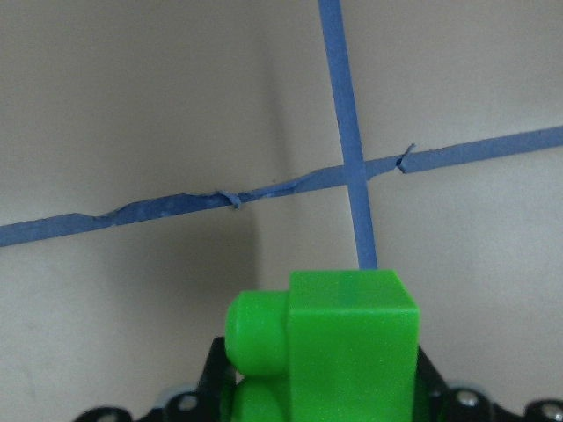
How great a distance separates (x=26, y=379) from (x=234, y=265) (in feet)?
0.420

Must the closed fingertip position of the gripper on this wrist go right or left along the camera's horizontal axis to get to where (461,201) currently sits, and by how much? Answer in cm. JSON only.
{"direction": "right", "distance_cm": 8.0}

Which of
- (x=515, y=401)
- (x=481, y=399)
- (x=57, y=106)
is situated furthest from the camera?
(x=515, y=401)

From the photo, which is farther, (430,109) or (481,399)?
(430,109)

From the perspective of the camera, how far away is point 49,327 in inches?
8.28

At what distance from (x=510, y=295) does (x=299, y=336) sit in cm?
16.1

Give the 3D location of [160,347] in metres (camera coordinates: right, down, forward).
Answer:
(-0.067, 0.075, 0.217)

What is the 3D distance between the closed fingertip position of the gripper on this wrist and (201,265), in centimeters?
7.9

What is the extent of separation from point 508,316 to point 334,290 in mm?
151

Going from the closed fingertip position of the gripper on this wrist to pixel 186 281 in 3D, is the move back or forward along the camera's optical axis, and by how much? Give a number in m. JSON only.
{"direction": "forward", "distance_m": 0.050}

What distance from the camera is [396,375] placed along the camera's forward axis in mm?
121

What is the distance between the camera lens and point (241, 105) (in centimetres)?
19.3

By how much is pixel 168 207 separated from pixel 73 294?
0.067m

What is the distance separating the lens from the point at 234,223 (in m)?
0.205

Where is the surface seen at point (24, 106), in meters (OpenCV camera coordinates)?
(-0.121, -0.047, 0.186)

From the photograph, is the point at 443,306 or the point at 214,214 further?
the point at 443,306

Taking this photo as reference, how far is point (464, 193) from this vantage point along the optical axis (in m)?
0.210

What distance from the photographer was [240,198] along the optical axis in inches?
7.97

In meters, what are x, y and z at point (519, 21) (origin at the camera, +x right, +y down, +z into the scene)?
(0.111, -0.089, 0.193)

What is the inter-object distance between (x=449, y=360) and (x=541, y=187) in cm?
10.7

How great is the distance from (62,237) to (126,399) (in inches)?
3.77

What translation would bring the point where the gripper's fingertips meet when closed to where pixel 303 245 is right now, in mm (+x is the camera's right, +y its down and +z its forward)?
(-2, -41, 51)

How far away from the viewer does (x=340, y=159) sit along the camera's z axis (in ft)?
0.662

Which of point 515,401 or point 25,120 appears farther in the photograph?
point 515,401

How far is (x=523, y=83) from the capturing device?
200 mm

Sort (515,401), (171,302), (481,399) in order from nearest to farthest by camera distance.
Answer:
(481,399), (171,302), (515,401)

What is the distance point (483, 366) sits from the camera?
234 millimetres
